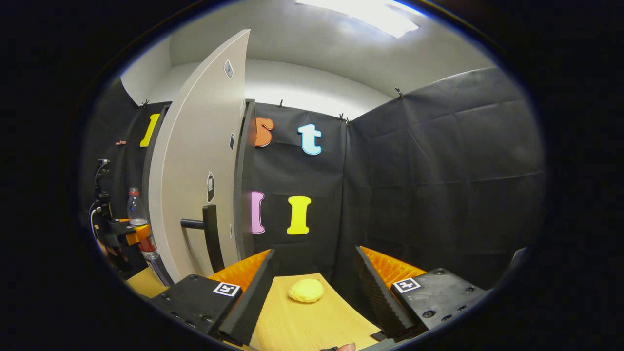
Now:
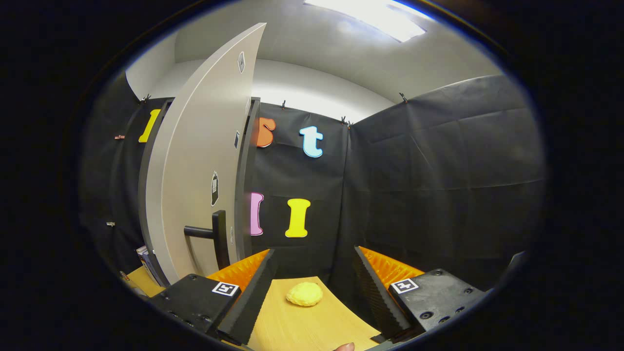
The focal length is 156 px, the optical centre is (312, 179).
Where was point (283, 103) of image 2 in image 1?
[281, 102]
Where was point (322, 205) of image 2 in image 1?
[323, 202]
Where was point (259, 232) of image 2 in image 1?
[261, 230]
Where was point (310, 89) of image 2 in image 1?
[308, 87]
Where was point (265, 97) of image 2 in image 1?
[262, 98]
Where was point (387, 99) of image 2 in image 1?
[386, 95]
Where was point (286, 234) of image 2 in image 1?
[288, 231]
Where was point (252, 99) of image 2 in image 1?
[247, 101]
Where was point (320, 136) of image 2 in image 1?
[318, 134]
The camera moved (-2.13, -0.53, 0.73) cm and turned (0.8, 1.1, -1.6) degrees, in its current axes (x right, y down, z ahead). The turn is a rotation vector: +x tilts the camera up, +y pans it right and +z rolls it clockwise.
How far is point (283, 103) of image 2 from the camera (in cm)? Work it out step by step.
In image 1: (281, 102)
Lens distortion: too large to triangulate
Depth by eye ~ 105.6 cm
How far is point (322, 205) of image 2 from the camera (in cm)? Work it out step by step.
In image 1: (323, 202)
Lens distortion: small
Without the rotation = (323, 202) rotated by (-0.8, -1.1, 1.6) degrees = (319, 204)
Shift in x = 319 - 322 = -3 px, too small to triangulate
Depth by eye ~ 106.2 cm
